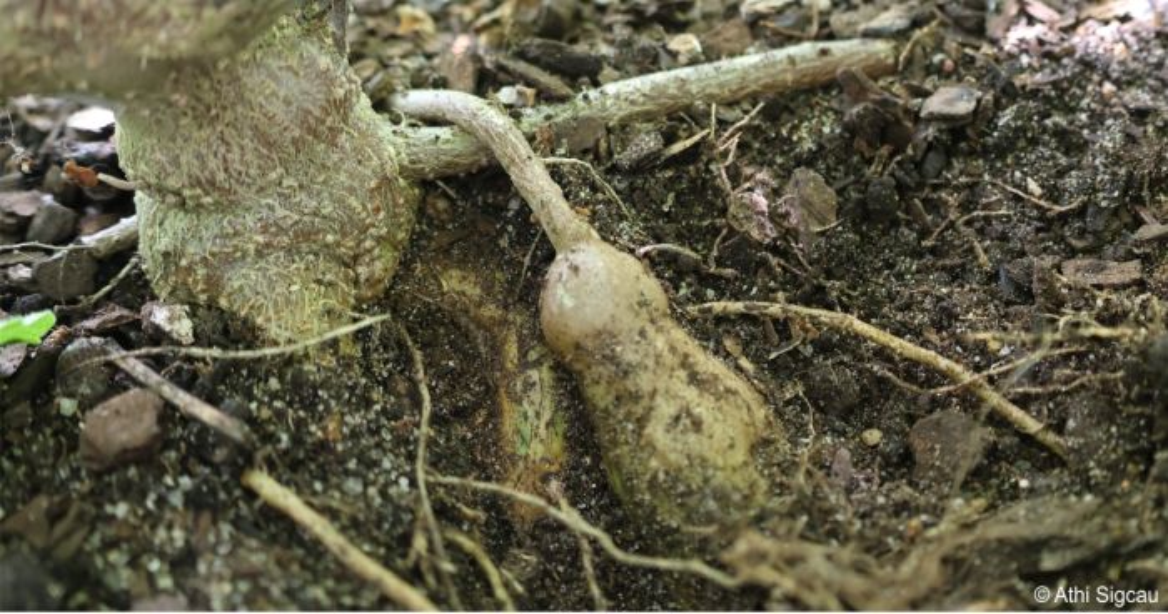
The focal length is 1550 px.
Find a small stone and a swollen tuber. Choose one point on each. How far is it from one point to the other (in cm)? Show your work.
Small stone: pixel (946, 447), depth: about 32.3 cm
Swollen tuber: pixel (628, 352), depth: about 32.1 cm
Gap across the image: about 6.9 cm
Depth gap = 32.3 - 32.1 = 0.2 cm
Total distance = sqrt(gap across the image^2 + depth gap^2) = sqrt(6.9^2 + 0.2^2) = 6.9 cm
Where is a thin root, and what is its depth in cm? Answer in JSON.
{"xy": [903, 352], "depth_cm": 33.7}
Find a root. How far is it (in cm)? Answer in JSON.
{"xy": [654, 99], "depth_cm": 38.0}
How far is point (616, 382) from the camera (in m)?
0.32
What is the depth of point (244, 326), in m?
0.33
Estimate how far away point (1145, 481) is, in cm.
30.7
